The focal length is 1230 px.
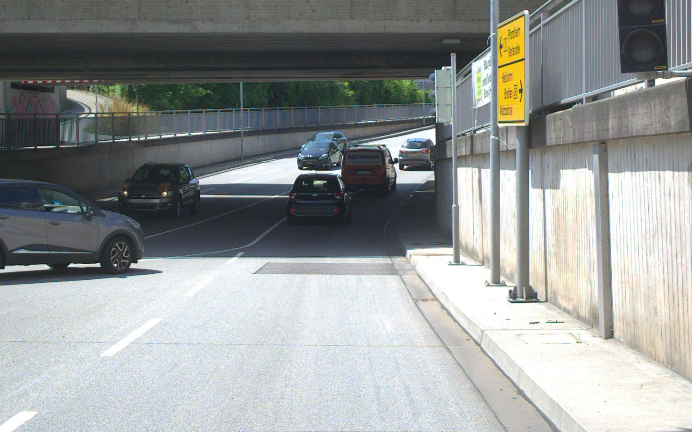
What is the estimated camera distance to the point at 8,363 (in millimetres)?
10692

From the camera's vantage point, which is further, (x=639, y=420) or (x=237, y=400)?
(x=237, y=400)

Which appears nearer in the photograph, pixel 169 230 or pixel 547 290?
pixel 547 290

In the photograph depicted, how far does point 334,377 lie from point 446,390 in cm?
100

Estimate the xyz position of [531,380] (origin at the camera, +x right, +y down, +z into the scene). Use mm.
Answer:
(1434, 1280, 9412)

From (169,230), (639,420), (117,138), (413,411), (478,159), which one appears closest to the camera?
(639,420)

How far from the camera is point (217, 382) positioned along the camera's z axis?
989cm

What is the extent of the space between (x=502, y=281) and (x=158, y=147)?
4294 cm

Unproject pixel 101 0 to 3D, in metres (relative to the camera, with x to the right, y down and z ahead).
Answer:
(-5.58, -4.83, 28.44)

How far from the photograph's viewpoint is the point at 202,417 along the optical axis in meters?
8.30

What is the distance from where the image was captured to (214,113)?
220 ft

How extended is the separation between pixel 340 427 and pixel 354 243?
20.8m

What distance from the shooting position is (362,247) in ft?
91.5

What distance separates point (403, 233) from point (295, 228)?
367 cm

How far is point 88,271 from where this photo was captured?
69.1 feet

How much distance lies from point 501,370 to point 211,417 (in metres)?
3.14

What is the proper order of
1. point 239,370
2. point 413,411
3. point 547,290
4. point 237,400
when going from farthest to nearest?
point 547,290 > point 239,370 > point 237,400 > point 413,411

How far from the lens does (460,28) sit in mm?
29850

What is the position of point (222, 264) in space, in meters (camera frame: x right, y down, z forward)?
(-2.24, 0.97, 22.72)

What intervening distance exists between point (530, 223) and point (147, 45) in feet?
66.5

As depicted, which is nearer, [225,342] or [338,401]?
[338,401]

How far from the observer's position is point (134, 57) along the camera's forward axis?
128ft

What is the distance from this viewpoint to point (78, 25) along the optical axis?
2841 cm
